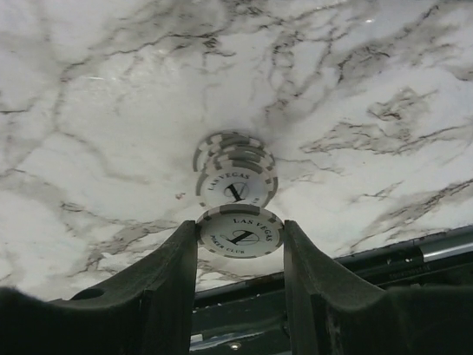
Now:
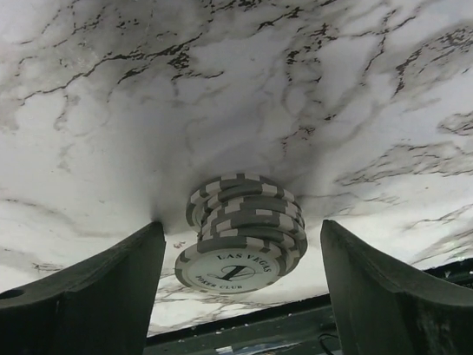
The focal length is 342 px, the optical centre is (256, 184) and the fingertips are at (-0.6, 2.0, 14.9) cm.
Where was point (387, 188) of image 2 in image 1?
[336, 160]
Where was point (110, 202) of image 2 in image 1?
[139, 147]
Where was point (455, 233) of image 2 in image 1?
[388, 212]
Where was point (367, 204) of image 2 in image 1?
[322, 172]
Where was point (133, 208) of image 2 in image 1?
[154, 154]
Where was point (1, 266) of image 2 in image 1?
[35, 200]
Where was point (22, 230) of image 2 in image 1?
[65, 165]
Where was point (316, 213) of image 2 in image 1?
[286, 176]
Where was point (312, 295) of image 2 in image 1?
[279, 269]
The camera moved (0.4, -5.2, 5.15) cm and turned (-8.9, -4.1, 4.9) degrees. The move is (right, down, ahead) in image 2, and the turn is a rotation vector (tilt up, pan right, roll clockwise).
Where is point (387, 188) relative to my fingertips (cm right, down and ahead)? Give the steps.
Match in image 1: (336, 160)
Lens distortion: small
Without the rotation = (336, 160) rotated by (8.9, 4.1, -4.9) degrees = (360, 96)
Shift in y = 96 − 188 = -92 px
Pixels from centre = 96 − 184 = -88 px
Depth = (focal length × move down − pixels from centre × move ahead) / shift = (342 × (-5.2) − (-88) × 5.15) / (-92) = (-1778.4 − (-453.2)) / (-92) = -1325.2 / (-92) = 14.4 cm
Right of the camera = (x − centre x) × depth / focal length = (387 − 256) × 14.4 / 342 = 5.5 cm
Down from the camera = (y − centre y) × depth / focal length = (188 − 184) × 14.4 / 342 = 0.2 cm
From the fingertips = (right, down, depth) − fingertips = (5.5, 0.2, 14.4) − (-0.6, 2.0, 14.9) = (6.1, -1.8, -0.5) cm
Would closing now pinch that exact spot? no
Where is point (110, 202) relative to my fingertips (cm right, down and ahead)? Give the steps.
Match in image 1: (139, 147)
Lens distortion: small
Without the rotation = (139, 147) rotated by (8.9, 4.1, -4.9) degrees = (158, 103)
Shift in y = 103 − 202 = -99 px
Pixels from centre = 103 − 184 = -81 px
Depth = (focal length × move down − pixels from centre × move ahead) / shift = (342 × (-5.2) − (-81) × 5.15) / (-99) = (-1778.4 − (-417.15)) / (-99) = -1361.25 / (-99) = 13.8 cm
Right of the camera = (x − centre x) × depth / focal length = (110 − 256) × 13.8 / 342 = -5.9 cm
Down from the camera = (y − centre y) × depth / focal length = (202 − 184) × 13.8 / 342 = 0.7 cm
From the fingertips = (right, down, depth) − fingertips = (-5.9, 0.7, 13.8) − (-0.6, 2.0, 14.9) = (-5.3, -1.3, -1.1) cm
Would closing now pinch that exact spot? no
